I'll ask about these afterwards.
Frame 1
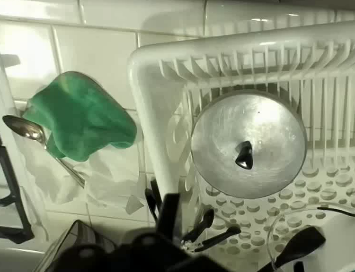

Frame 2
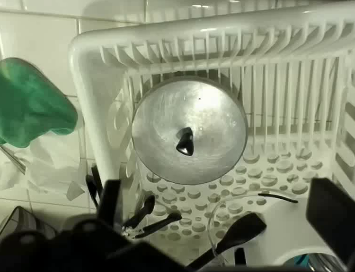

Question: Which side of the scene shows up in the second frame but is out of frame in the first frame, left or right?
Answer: right

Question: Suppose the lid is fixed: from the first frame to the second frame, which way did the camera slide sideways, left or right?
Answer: right

